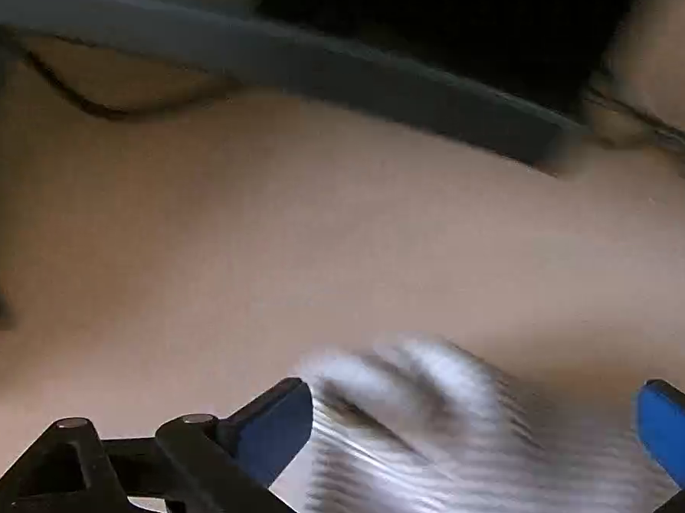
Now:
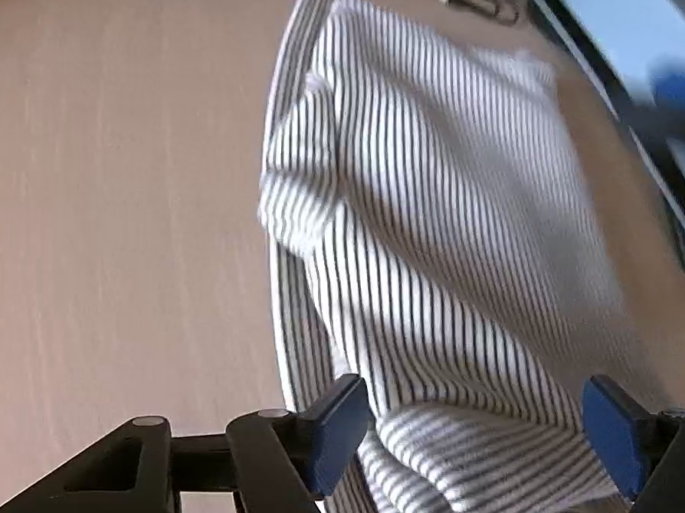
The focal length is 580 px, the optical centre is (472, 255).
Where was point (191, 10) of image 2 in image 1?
[490, 314]
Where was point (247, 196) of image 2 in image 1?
out of view
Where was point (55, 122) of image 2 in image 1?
out of view
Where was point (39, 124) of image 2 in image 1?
out of view
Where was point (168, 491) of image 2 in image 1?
on the gripper
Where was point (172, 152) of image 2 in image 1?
out of view
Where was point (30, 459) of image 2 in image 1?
out of view
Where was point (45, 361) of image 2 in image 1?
out of view
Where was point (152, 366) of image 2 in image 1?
out of view
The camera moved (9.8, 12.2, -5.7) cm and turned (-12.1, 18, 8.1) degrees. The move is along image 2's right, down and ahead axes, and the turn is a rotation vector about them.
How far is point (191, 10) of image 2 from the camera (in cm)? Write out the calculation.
Same point in image 1: (490, 314)
Lens distortion: too large to triangulate
Estimated depth ~ 28.8 cm
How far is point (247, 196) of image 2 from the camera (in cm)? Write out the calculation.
Same point in image 1: out of view, so can't triangulate
Estimated depth ~ 24.9 cm
